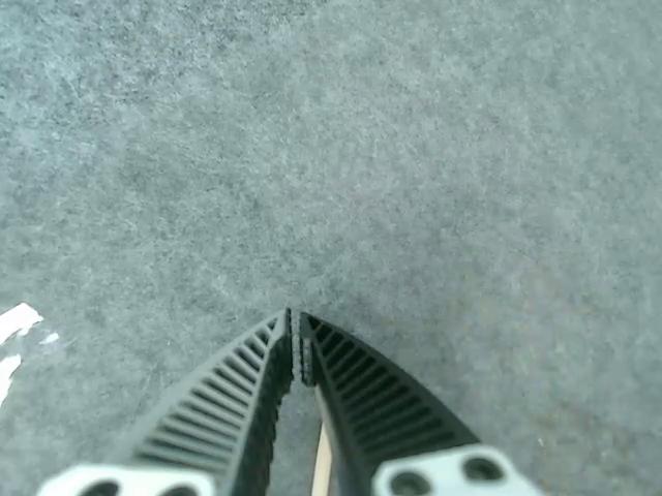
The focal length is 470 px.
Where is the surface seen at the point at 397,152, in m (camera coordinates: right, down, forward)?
(0.028, -0.040, 0.194)

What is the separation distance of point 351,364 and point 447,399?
3.86 inches

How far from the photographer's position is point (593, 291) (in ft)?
0.705

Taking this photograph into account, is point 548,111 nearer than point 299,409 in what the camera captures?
No

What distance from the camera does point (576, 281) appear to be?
0.213 metres

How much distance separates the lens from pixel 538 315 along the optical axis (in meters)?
0.206

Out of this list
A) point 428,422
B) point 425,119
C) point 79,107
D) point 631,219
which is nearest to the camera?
point 428,422

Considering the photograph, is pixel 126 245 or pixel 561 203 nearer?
pixel 126 245

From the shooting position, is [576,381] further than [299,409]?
Yes

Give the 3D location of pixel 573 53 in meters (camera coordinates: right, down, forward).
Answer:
(0.117, -0.094, 0.224)

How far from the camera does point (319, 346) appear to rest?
116 mm

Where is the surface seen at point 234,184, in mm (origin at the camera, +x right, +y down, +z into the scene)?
(-35, -24, 174)

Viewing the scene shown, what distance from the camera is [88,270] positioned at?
0.517ft

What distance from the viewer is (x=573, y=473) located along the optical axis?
0.203m

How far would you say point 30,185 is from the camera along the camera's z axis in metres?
0.155

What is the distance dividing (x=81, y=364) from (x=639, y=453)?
240 mm

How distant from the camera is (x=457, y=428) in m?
0.085

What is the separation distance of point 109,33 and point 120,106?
27mm

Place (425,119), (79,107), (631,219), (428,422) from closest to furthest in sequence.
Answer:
(428,422) < (79,107) < (425,119) < (631,219)

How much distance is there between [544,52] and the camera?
0.719 feet

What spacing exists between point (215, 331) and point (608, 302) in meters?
0.177

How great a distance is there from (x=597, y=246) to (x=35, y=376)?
0.764 feet

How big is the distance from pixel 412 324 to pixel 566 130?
0.119m
